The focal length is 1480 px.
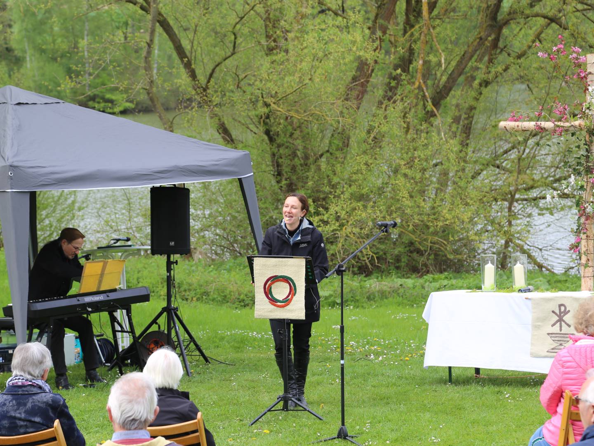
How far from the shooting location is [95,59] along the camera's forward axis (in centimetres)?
2720

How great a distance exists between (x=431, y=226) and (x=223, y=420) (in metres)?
15.7

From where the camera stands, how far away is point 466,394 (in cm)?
1193

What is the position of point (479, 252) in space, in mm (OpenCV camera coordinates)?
(3448, 564, 27850)

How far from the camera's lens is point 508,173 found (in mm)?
28713

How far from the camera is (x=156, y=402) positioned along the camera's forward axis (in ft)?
17.6

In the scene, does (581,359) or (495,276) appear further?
(495,276)

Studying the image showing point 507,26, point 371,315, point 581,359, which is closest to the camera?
point 581,359

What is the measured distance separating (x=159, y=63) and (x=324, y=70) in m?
6.23

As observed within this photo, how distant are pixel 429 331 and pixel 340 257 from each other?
13.6 meters

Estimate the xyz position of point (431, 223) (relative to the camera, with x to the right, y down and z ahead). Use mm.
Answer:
(2371, 11, 26093)

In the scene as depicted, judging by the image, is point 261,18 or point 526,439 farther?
point 261,18

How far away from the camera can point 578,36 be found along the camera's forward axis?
27.2m

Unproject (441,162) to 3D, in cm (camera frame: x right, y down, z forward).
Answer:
(259, -107, 2638)

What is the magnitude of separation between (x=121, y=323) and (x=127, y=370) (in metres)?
1.29

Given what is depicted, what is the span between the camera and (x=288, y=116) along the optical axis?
87.6 feet

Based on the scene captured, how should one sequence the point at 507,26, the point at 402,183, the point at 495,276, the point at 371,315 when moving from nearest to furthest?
the point at 495,276 → the point at 371,315 → the point at 402,183 → the point at 507,26

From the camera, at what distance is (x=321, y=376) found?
13.7 meters

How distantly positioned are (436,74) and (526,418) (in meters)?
21.1

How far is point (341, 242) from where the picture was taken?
83.1 ft

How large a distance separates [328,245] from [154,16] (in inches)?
201

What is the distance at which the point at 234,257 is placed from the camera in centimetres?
2990

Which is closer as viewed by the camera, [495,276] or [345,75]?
[495,276]
